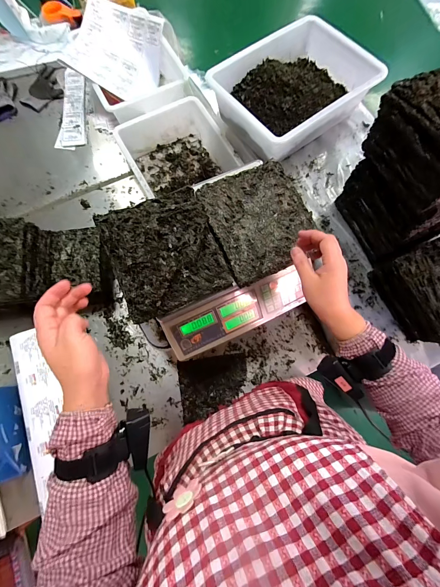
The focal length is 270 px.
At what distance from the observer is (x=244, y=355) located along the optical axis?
2.336ft

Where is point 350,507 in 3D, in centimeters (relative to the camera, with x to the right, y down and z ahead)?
(9.8, 16.1, 20.1)

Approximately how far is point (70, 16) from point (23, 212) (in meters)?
0.780

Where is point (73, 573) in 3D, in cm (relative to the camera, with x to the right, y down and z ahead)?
(-14.5, 27.8, 26.6)

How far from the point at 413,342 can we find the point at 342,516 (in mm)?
512

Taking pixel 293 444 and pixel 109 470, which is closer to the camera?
pixel 293 444

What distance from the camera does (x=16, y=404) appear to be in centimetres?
65.8

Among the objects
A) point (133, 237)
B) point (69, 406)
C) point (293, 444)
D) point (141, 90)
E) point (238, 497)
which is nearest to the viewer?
point (238, 497)

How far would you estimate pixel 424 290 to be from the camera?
0.508 metres

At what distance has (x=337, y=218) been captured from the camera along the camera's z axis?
0.651 metres

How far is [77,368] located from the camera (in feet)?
0.975

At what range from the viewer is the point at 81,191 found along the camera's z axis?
0.852m

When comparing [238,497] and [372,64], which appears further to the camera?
[372,64]

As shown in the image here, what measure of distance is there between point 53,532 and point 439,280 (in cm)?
69.0

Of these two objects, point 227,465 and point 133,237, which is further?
point 133,237

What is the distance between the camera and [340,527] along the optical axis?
0.641ft

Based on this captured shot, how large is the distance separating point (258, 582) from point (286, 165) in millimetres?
744

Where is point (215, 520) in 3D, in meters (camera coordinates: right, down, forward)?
(-0.004, 0.186, 0.220)

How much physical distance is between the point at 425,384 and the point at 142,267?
17.18 inches

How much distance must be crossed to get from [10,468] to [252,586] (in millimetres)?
684

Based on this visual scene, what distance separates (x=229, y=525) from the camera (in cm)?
21.5

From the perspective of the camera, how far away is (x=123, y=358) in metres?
0.710

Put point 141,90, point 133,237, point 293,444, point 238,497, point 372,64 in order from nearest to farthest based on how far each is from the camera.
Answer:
point 238,497 → point 293,444 → point 133,237 → point 372,64 → point 141,90
